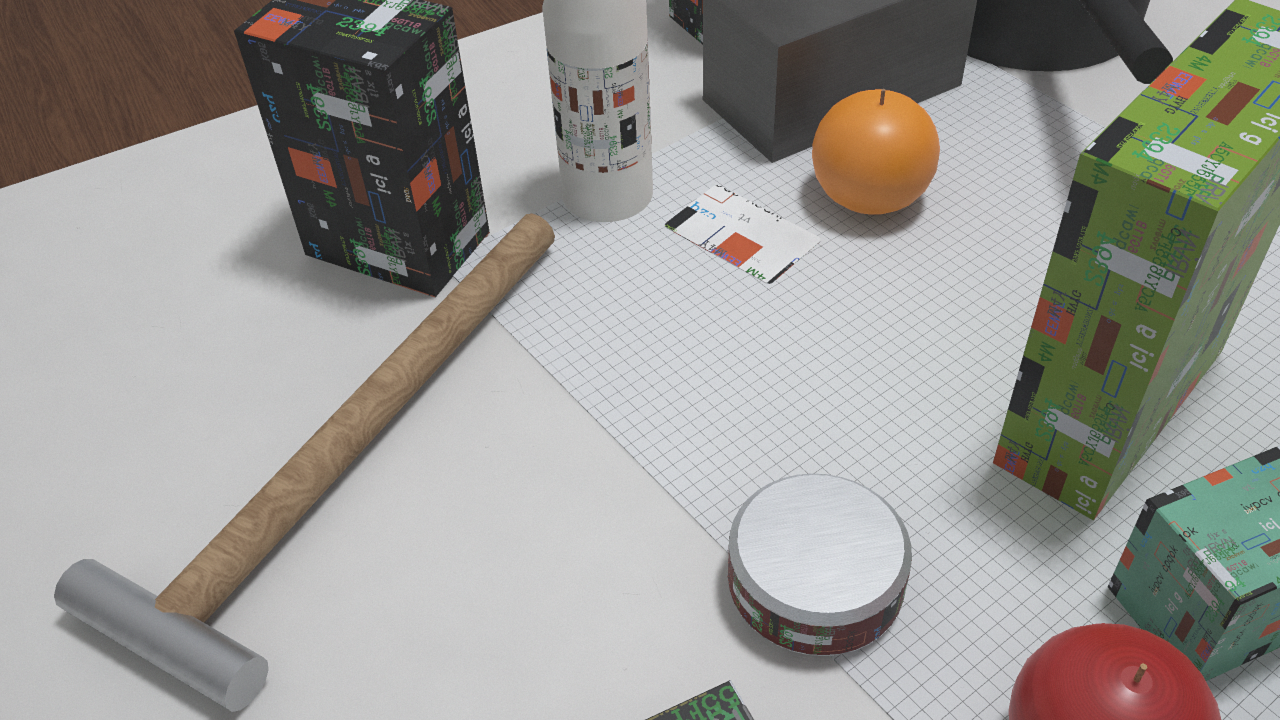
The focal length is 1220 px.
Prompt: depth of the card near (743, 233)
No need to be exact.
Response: about 767 mm

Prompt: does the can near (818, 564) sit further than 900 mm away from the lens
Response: no

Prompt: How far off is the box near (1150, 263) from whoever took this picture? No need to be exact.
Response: about 497 mm

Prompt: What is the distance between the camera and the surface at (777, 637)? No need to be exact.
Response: about 558 mm

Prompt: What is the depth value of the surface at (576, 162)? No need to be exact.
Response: about 751 mm

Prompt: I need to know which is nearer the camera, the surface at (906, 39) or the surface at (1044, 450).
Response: the surface at (1044, 450)

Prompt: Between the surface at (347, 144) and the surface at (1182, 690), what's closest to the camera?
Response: the surface at (1182, 690)

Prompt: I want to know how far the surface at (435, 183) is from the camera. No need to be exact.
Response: about 699 mm

